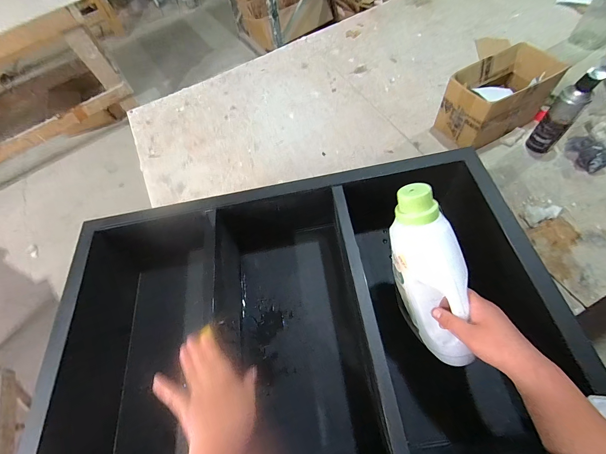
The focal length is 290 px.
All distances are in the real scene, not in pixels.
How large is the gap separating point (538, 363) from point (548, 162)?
1.863 feet

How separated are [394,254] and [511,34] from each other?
1019 millimetres

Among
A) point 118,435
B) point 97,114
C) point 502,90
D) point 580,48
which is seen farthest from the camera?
point 97,114

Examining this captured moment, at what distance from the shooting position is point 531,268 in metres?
0.431

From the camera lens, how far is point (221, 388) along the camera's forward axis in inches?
16.13

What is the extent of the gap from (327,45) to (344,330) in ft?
3.297

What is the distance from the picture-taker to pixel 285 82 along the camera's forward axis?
1002 mm

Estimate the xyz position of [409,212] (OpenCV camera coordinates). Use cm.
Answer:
(15.1, -2.1, 40.7)

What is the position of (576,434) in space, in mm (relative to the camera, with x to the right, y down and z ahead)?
(284, 215, 298)

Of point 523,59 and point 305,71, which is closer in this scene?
point 523,59

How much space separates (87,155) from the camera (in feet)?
6.566

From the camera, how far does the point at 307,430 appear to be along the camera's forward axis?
0.515 meters

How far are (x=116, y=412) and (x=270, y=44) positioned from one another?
226.9 centimetres

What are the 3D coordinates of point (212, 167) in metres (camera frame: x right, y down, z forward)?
(-0.269, -0.177, 0.860)

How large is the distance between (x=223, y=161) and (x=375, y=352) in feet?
2.248

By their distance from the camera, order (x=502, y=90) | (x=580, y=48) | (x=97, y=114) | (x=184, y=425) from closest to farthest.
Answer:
(x=184, y=425) → (x=502, y=90) → (x=580, y=48) → (x=97, y=114)

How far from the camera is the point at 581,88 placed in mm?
569

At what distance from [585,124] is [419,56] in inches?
19.69

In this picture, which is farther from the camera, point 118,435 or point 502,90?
point 502,90

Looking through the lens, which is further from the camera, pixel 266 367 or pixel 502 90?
pixel 502 90

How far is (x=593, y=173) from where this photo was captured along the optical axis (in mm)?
671

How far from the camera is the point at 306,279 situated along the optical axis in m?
0.643

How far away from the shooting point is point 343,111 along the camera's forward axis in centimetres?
89.8
